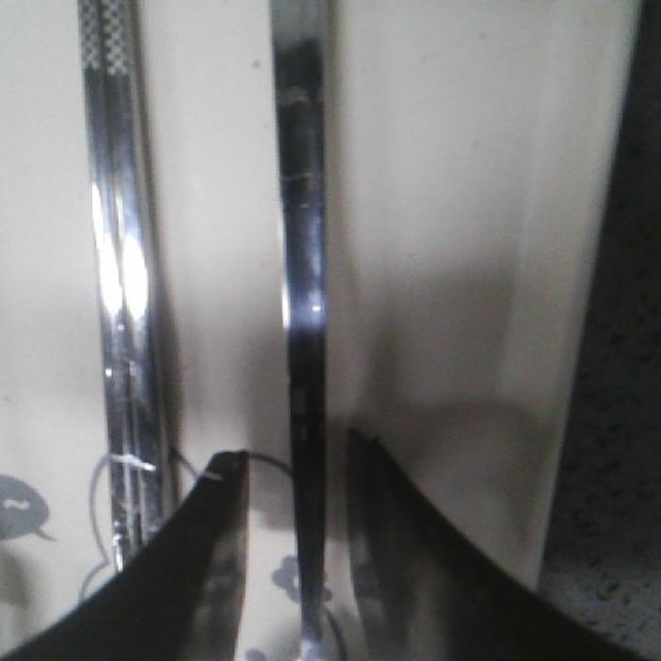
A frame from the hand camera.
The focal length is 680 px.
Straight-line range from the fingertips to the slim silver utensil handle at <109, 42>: 84 millimeters.
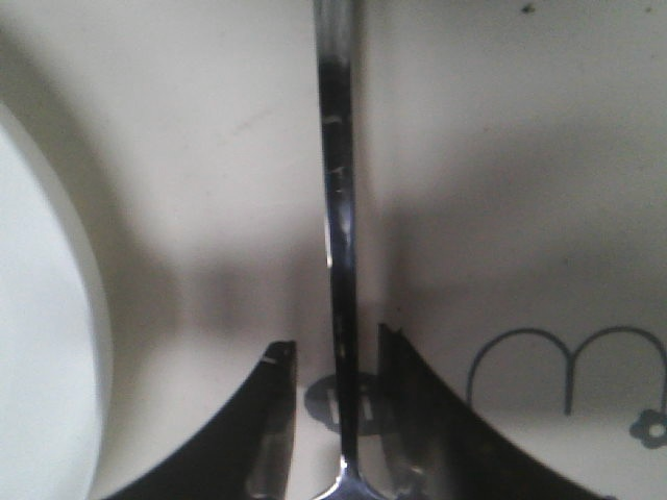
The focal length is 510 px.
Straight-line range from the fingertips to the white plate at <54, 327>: 77 millimeters.
